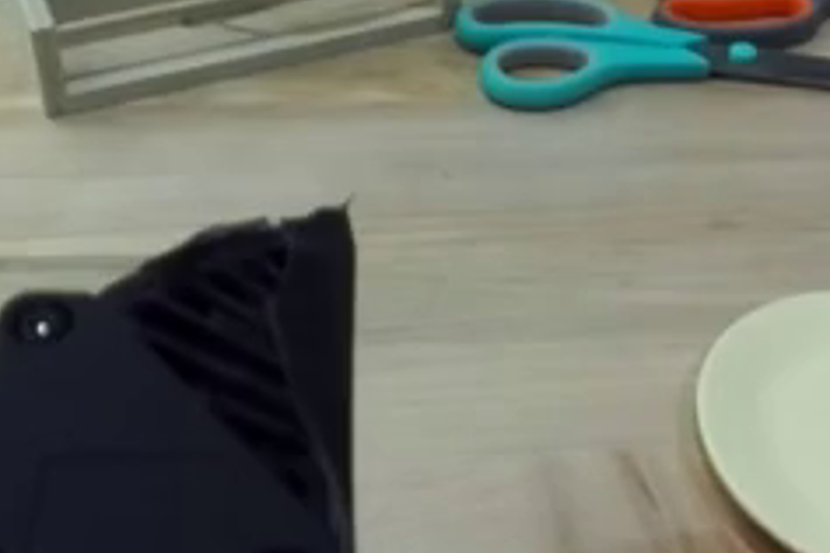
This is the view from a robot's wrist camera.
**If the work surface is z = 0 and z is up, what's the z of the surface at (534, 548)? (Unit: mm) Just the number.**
0

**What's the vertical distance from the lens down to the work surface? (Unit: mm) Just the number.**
292

